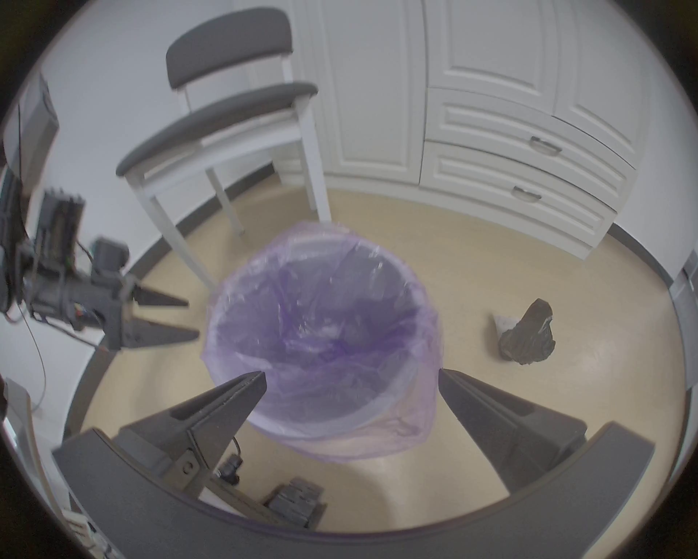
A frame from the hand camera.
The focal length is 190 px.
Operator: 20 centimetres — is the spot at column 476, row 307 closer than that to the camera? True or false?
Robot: false
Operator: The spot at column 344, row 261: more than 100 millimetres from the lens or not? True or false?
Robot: true
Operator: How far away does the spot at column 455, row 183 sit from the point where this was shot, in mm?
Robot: Looks like 600 millimetres.
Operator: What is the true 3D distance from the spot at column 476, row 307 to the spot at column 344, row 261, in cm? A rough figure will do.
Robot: Looks like 39 centimetres.
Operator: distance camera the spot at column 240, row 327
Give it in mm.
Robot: Somewhere near 203 millimetres.
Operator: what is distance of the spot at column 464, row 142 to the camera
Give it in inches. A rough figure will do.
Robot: Estimated at 19 inches.
